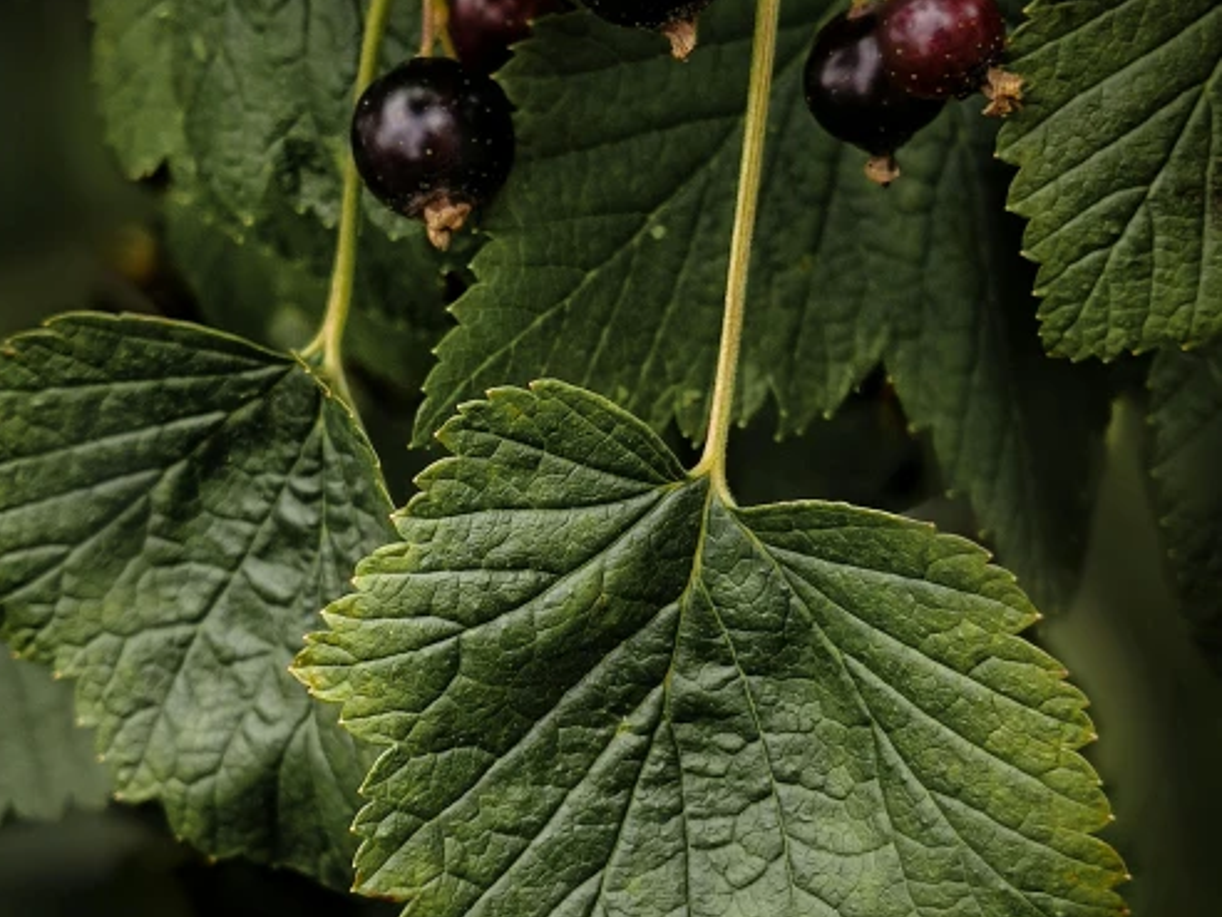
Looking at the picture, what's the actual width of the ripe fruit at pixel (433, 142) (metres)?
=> 0.011 m
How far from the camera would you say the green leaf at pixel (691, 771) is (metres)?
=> 0.177 m
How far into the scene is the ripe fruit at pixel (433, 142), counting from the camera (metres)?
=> 0.176 m
